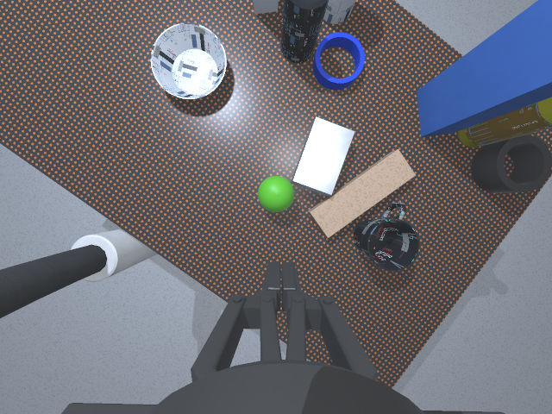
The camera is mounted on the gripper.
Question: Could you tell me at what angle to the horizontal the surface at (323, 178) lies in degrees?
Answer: 0°

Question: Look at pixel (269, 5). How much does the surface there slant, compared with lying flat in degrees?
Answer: 90°

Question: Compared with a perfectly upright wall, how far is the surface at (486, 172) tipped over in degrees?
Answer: 0°

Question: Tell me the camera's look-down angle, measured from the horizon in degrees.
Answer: 88°

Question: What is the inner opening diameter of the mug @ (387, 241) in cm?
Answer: 8 centimetres

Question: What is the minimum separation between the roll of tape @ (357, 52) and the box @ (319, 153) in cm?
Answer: 8 centimetres

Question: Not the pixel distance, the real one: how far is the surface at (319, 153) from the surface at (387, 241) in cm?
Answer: 23 centimetres

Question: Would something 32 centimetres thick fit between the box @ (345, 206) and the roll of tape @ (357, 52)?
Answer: nope

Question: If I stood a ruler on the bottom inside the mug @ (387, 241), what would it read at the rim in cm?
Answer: 8 centimetres

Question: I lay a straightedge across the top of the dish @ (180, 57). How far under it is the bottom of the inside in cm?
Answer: 3 centimetres

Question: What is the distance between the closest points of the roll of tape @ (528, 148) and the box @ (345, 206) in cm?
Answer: 13 centimetres

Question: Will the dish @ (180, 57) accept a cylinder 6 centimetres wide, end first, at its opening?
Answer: yep

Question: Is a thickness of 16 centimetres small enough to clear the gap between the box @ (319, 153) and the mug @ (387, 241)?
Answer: nope

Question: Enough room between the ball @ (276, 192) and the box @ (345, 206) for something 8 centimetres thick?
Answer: nope

